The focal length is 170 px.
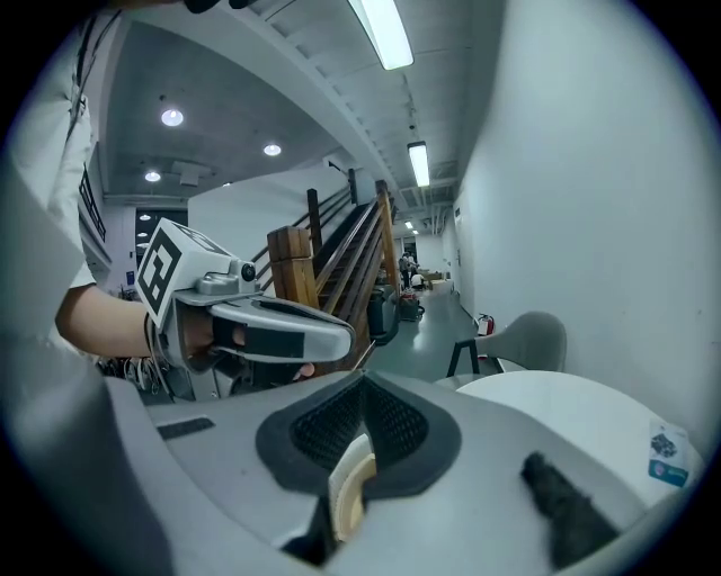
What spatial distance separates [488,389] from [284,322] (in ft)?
1.590

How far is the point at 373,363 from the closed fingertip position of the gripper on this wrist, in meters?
1.848

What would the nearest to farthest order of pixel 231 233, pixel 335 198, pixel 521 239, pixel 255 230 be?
pixel 521 239
pixel 231 233
pixel 255 230
pixel 335 198

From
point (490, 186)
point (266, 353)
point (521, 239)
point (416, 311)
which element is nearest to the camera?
point (266, 353)

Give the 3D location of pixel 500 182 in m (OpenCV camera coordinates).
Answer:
(1.040, -0.808, 0.973)

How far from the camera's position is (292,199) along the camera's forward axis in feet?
8.577

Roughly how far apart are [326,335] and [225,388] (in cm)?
10.7

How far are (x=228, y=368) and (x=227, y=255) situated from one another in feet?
0.342

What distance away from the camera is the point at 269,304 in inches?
5.79

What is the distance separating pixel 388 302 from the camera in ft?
7.163

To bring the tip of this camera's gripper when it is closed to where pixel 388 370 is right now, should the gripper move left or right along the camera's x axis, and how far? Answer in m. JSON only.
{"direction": "right", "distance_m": 0.241}

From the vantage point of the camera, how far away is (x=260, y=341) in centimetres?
10.0

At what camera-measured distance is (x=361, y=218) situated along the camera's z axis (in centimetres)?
166.6

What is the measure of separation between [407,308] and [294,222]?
2.429 m

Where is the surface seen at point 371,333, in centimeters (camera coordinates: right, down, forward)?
(7.7, 59.1, 213.9)

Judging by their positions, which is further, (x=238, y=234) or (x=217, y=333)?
(x=238, y=234)

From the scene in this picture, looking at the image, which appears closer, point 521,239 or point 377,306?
point 521,239

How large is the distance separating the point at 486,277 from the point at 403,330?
4.595 ft

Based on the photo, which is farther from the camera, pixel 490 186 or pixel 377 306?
pixel 377 306

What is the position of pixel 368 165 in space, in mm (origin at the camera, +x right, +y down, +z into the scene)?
(50, -1665, 2027)

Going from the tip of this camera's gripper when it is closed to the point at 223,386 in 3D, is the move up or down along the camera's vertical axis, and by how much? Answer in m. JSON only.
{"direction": "down", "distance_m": 0.033}

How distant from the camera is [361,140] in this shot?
1.458 meters

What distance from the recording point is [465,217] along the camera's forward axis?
2286 millimetres

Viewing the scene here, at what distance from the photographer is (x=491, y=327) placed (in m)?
1.452

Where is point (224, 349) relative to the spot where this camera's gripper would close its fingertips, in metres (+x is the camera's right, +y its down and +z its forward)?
(-0.099, -0.006, -0.004)

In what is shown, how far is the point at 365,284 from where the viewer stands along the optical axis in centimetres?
195.7

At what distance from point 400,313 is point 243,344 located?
112.92 inches
